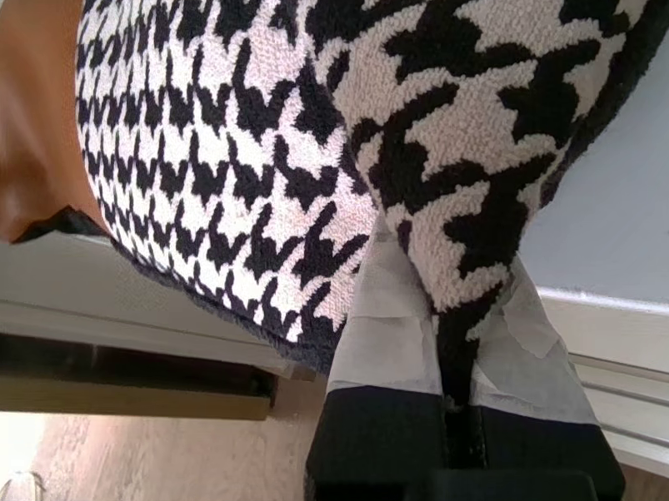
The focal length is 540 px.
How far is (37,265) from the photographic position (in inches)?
23.68

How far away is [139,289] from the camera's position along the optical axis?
27.05 inches

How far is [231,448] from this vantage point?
1.116 m

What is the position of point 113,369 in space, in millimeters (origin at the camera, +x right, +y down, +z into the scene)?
(-323, 175, 822)

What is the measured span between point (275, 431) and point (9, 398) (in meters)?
0.455

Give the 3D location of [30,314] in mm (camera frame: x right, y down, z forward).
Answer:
(-326, 69, 607)

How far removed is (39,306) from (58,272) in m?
0.041

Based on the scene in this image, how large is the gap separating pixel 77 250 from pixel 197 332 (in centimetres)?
20.2

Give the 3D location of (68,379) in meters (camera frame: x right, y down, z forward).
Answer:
(-0.358, 0.173, 0.760)

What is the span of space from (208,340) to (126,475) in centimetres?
86.4

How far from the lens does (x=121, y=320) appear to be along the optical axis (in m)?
0.680

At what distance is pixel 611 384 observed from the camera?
0.540m

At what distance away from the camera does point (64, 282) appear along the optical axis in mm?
624

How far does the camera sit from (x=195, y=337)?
2.488ft

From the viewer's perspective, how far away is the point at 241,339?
81.5 centimetres

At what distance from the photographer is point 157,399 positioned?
2.813 ft
